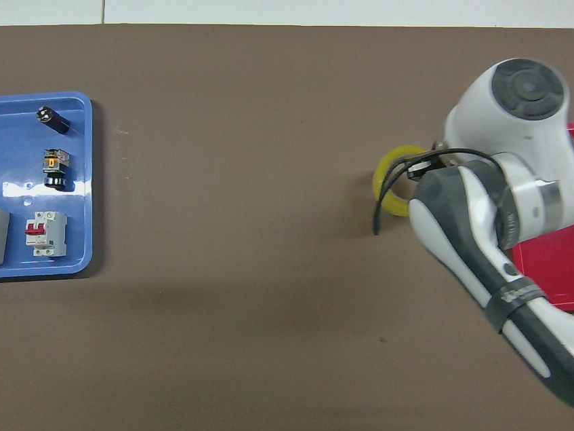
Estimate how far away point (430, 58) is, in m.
0.887
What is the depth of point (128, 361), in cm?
83.2
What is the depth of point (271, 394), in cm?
82.1
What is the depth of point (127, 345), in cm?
83.8
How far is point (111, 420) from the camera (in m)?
0.814
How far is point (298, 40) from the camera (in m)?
0.891
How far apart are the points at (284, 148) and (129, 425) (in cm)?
57.0
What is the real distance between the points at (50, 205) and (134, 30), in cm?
36.8
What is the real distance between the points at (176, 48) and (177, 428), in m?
0.698
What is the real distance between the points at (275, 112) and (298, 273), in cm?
30.7
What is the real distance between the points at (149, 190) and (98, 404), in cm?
39.0
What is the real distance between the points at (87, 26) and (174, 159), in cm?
31.6
